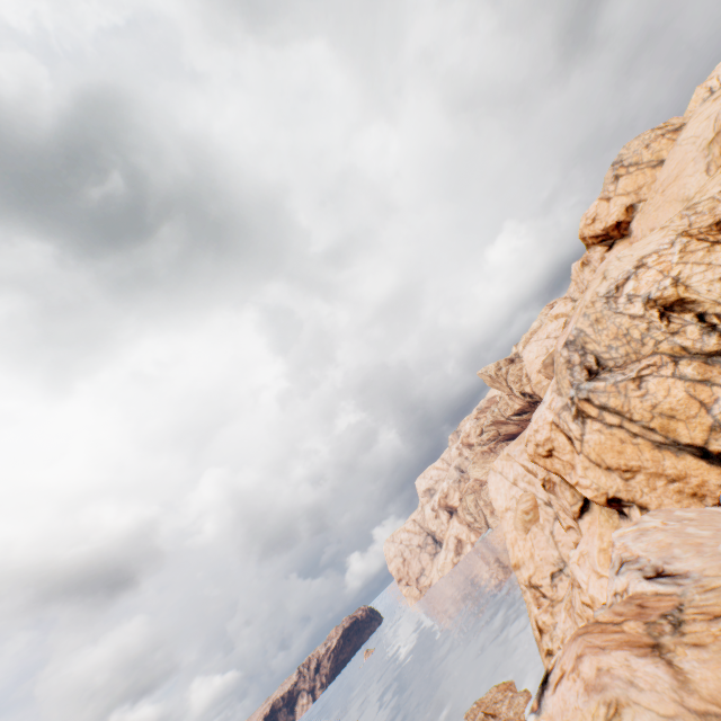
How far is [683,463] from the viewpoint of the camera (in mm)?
23109

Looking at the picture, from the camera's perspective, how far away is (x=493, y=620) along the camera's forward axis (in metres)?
68.5

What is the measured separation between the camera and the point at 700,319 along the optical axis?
2195 centimetres

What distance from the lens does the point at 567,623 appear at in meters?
33.4

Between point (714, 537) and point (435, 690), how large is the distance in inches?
2916

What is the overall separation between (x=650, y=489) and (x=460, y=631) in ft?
243

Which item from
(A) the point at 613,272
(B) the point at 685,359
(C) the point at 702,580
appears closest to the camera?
(C) the point at 702,580

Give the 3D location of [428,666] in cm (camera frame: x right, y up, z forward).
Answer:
(1471, -6602, 7781)

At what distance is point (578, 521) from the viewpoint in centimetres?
3281

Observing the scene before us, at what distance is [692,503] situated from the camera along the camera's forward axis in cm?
2358

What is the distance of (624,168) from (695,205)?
22.0 m

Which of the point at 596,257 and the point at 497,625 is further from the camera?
the point at 497,625

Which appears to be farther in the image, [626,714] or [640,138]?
[640,138]

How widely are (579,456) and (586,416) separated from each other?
3.77 meters

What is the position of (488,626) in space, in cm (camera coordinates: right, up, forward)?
(2414, -5030, 6806)

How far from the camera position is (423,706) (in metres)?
63.1

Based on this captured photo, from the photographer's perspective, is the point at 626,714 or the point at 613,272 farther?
the point at 613,272

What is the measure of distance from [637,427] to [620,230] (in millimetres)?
29139

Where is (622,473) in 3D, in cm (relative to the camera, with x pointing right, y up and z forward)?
(1913, -827, 2633)

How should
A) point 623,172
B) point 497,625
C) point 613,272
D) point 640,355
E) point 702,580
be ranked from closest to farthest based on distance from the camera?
1. point 702,580
2. point 640,355
3. point 613,272
4. point 623,172
5. point 497,625

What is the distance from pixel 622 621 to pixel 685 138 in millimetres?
38445

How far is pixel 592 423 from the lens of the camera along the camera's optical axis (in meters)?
27.1

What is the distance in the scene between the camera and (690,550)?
1227 centimetres
